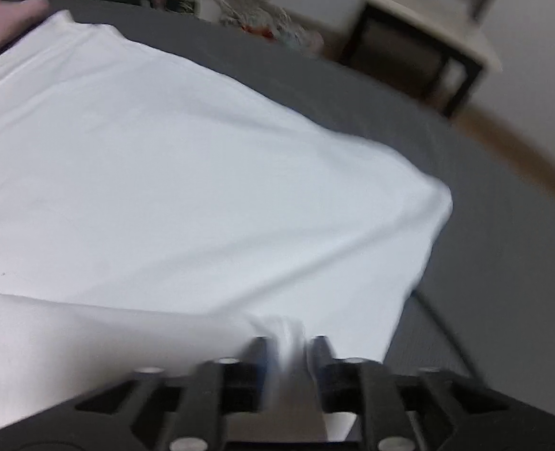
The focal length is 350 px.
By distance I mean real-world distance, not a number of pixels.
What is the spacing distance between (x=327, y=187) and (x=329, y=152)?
0.105 feet

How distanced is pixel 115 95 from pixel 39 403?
0.22m

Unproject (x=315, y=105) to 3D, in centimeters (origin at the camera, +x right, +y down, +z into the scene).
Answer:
(3.1, -10.1, 28.4)

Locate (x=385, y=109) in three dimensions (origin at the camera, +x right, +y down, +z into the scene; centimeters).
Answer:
(9.9, -11.0, 30.8)

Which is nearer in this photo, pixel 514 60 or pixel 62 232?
pixel 62 232

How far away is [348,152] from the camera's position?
0.823ft

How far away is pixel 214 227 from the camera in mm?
199

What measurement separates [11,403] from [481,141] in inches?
60.96

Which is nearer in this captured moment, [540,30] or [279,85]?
[279,85]

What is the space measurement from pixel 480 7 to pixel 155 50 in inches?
47.74

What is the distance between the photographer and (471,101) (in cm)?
126.7

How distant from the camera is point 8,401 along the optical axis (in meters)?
0.12

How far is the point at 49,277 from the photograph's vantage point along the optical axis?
0.16 m

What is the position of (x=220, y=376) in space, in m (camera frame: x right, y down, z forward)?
(-0.015, 0.040, 0.087)

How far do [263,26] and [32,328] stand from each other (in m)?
1.31

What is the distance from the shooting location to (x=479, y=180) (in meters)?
0.29

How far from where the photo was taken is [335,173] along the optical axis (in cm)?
23.8

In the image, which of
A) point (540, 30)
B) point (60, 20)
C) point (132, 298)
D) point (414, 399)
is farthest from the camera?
point (540, 30)

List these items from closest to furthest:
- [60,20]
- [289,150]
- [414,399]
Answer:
[414,399] < [289,150] < [60,20]

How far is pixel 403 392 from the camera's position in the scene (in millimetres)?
79

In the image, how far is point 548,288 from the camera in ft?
0.81

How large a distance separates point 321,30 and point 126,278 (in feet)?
4.75
